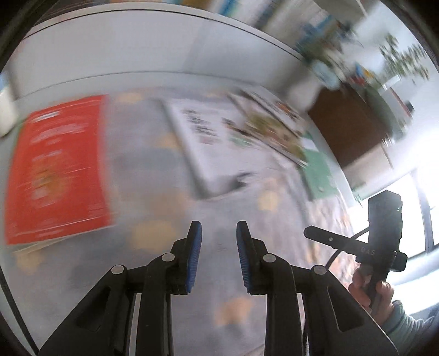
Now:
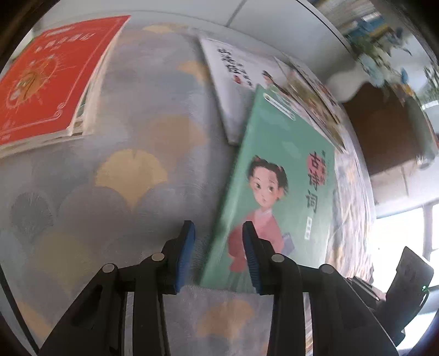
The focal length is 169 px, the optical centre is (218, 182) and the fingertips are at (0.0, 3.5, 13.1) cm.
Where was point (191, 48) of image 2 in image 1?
[161, 117]
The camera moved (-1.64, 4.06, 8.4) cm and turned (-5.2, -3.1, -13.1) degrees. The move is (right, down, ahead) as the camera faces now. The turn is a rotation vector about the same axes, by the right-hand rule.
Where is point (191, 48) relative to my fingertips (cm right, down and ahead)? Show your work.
Same point in image 1: (161, 117)
Lens distortion: too large to triangulate
Depth by eye ≈ 19.8 cm
Right of the camera ≈ -4.2 cm
Down from the camera ≈ -20.9 cm
From the fingertips = (right, down, depth) − fingertips = (-4.2, -20.9, 19.8) − (0.0, 3.5, 13.1) = (-4.2, -24.4, 6.7) cm
Would the fingertips close on that exact spot? no
